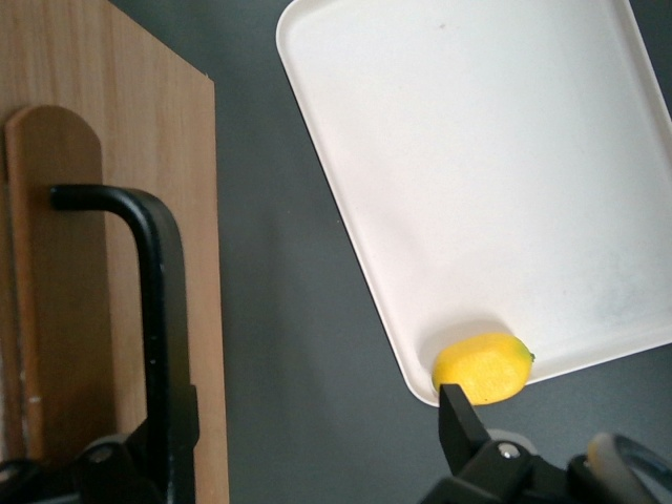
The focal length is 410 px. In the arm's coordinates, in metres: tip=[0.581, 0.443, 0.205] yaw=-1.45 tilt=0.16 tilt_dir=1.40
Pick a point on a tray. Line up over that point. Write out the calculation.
Tray: pixel (490, 135)
Where the gripper would land: (367, 289)
Offset right in the picture ≈ 0.108 m
Offset up in the picture ≈ 0.134 m
Picture right, in the arm's axes = (cos(yaw), sin(yaw)) = (cos(-1.45), sin(-1.45)) = (0.121, -0.993)
Picture up, in the arm's axes = (-sin(yaw), cos(yaw)) = (0.993, 0.121)
Move = offset right × picture right + offset up × picture up = 0.108 × (0.121, -0.993) + 0.134 × (0.993, 0.121) = (0.146, -0.091) m
Goal = tip + move = (0.581, 0.443) + (0.146, -0.091) = (0.727, 0.352) m
Length of the move = √(0.146² + (-0.091)²) = 0.172 m
Lined up before the move (within 0.02 m)? 0.172 ≥ 0.02, so no
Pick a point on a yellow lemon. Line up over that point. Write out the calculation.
Yellow lemon: pixel (490, 362)
Where the gripper would land: (367, 289)
Offset right in the picture ≈ 0.102 m
Offset up in the picture ≈ -0.051 m
Picture right, in the arm's axes = (cos(yaw), sin(yaw)) = (cos(-1.45), sin(-1.45)) = (0.121, -0.993)
Picture up, in the arm's axes = (-sin(yaw), cos(yaw)) = (0.993, 0.121)
Move = offset right × picture right + offset up × picture up = 0.102 × (0.121, -0.993) + (-0.051) × (0.993, 0.121) = (-0.038, -0.107) m
Goal = tip + move = (0.581, 0.443) + (-0.038, -0.107) = (0.543, 0.336) m
Length of the move = √((-0.038)² + (-0.107)²) = 0.114 m
Lined up before the move (within 0.02 m)? 0.114 ≥ 0.02, so no
